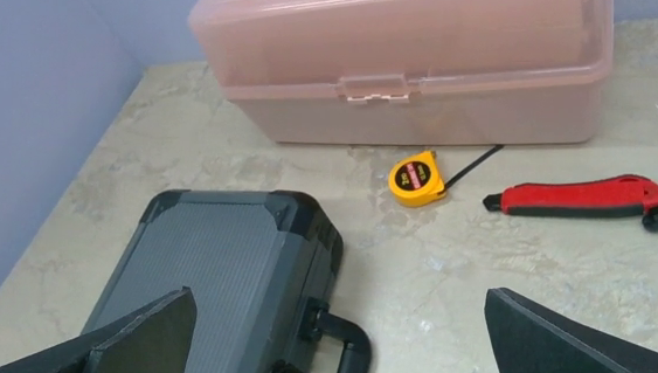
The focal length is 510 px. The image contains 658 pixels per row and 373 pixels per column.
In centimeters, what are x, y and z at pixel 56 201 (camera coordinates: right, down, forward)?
(-44.4, 2.4, 84.2)

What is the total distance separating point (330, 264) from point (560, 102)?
273 millimetres

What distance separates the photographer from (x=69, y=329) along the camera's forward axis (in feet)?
2.108

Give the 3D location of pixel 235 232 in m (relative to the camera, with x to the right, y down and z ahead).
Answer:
(-0.089, 0.043, 0.491)

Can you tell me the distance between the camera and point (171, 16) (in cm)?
83.8

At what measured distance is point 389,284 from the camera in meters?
0.510

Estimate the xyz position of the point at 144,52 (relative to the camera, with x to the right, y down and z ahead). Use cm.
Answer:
(-34.1, -25.0, 94.3)

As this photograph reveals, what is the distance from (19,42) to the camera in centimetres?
78.0

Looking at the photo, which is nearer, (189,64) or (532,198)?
(532,198)

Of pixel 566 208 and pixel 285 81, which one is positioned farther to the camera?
pixel 285 81

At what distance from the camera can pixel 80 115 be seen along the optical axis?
2.864 feet

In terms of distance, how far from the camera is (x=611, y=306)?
418 mm

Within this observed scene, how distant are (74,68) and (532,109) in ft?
2.437

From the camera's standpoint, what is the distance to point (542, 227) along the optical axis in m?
0.483

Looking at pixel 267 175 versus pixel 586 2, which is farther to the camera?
pixel 267 175

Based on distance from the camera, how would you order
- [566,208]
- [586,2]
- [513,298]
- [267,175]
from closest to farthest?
[513,298] < [586,2] < [566,208] < [267,175]

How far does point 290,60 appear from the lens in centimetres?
53.3

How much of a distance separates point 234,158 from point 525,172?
38.9 cm

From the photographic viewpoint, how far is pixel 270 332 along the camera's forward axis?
1.390 feet

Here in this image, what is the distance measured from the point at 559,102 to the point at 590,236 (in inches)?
5.05

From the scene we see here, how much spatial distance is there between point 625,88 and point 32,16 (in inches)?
33.23

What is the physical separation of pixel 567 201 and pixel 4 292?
0.746 metres

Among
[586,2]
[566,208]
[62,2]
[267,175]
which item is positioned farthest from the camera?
[62,2]
